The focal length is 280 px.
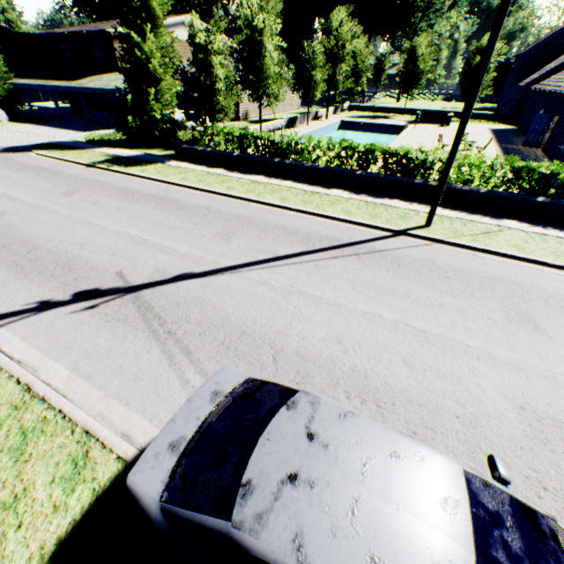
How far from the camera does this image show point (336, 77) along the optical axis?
28.7 metres

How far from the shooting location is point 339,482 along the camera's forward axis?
224cm

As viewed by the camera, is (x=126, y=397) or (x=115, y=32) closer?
(x=126, y=397)

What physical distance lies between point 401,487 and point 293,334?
11.8ft

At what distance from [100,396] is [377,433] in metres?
4.34

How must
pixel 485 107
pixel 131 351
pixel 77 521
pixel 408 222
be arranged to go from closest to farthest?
pixel 77 521, pixel 131 351, pixel 408 222, pixel 485 107

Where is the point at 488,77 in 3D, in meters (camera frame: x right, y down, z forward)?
(22.22, -22.04, 30.33)

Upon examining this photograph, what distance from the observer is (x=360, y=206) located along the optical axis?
11.0 m

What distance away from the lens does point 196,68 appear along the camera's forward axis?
14.3 m

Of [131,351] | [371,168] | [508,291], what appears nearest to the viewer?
[131,351]

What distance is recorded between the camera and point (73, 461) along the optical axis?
3.72m

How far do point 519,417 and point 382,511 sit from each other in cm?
378

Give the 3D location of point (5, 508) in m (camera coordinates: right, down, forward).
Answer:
(-3.25, 2.66, 3.31)

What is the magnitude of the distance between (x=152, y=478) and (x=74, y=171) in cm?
1694

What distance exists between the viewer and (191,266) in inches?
301

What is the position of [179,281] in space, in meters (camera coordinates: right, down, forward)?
(-2.58, -0.01, 7.09)

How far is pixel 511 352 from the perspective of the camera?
5453 millimetres

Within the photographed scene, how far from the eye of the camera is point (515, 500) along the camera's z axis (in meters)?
2.48

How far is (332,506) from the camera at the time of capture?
2111 mm

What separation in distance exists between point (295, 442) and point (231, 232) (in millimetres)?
7689

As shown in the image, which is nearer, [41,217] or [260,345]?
[260,345]

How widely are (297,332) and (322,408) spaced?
2.97 m

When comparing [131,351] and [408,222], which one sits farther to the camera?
[408,222]
